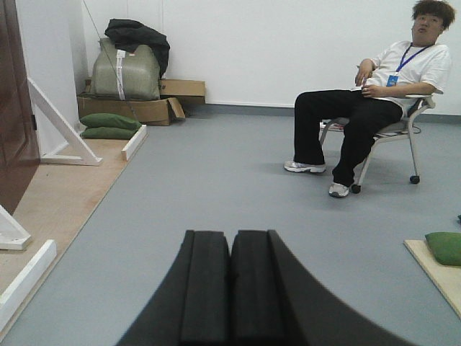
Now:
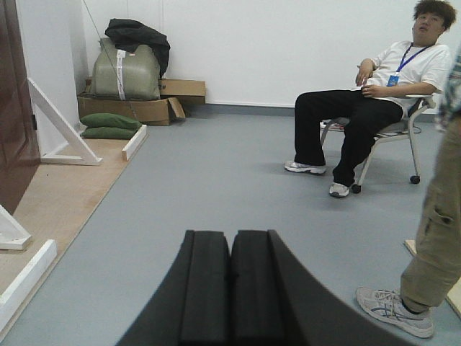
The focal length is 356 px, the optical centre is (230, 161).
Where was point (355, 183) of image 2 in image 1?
[355, 183]
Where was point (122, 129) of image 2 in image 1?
[122, 129]
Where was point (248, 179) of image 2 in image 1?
[248, 179]
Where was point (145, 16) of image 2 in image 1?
[144, 16]
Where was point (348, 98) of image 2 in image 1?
[348, 98]
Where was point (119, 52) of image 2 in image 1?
[118, 52]
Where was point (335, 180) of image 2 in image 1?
[335, 180]
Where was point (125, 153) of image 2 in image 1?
[125, 153]
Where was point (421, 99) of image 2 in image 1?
[421, 99]
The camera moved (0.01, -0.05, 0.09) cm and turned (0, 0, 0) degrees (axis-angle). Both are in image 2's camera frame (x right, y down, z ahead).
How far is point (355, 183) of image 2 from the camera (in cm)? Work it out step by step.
In image 1: (355, 183)
Lens distortion: small
With the camera's turn undone = (355, 183) rotated by (0, 0, 0) degrees = (355, 183)
Disparity in x = 355 - 355 = 0 px, too small to triangulate
Depth by eye ≈ 229.0 cm
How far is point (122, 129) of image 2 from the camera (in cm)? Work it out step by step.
In image 1: (122, 129)
Lens distortion: small
With the camera's turn undone = (122, 129) rotated by (0, 0, 0) degrees = (122, 129)
Disparity in x = 122 - 122 = 0 px, too small to triangulate
Depth by eye ≈ 293.4 cm
